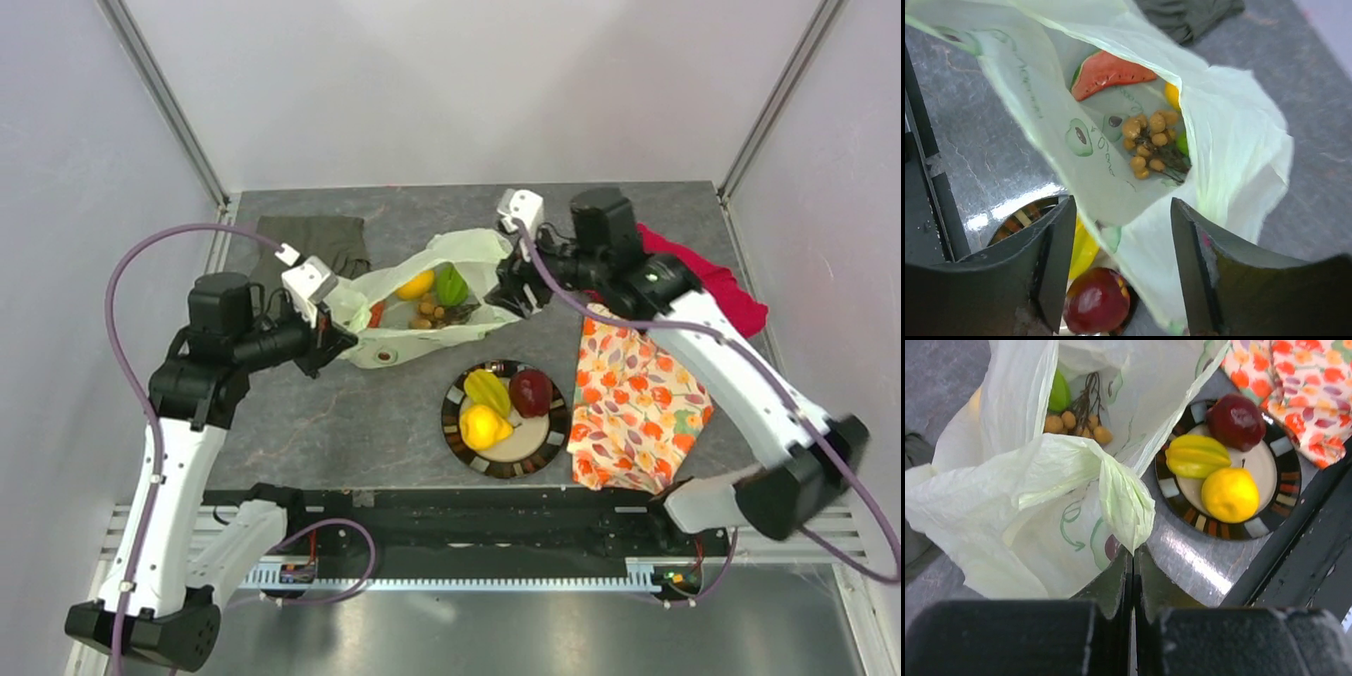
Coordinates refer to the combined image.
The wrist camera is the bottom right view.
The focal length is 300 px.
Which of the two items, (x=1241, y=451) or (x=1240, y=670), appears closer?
(x=1240, y=670)

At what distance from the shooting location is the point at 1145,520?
13.1 centimetres

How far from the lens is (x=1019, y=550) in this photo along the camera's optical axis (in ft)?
0.690

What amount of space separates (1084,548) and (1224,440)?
309 mm

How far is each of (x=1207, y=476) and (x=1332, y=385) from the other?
28.2cm

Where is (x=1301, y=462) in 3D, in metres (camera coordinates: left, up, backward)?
(-0.280, 0.073, -0.471)

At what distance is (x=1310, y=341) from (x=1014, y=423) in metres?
0.527

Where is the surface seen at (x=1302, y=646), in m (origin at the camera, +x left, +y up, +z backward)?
(-0.018, -0.014, -0.030)

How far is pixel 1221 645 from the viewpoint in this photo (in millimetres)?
31

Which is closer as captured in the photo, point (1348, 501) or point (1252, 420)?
point (1252, 420)

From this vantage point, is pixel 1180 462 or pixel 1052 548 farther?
pixel 1180 462

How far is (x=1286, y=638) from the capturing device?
0.031 metres

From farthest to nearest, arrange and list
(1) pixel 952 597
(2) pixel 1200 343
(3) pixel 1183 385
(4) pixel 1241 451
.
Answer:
(4) pixel 1241 451 > (1) pixel 952 597 > (3) pixel 1183 385 > (2) pixel 1200 343

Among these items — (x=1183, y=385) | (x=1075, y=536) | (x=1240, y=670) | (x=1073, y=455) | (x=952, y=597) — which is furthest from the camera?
(x=952, y=597)

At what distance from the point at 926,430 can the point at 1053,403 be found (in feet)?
0.622

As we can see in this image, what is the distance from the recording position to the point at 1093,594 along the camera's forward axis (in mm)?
85

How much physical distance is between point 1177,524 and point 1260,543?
0.419 ft

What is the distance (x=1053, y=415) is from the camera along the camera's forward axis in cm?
39.7

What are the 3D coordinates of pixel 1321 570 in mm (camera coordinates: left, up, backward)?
(-285, -91, -427)

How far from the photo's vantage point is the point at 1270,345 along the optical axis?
510 millimetres

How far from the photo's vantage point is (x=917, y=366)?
0.459 metres

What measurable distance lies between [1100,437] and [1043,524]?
0.783 feet

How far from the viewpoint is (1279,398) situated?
18.48 inches
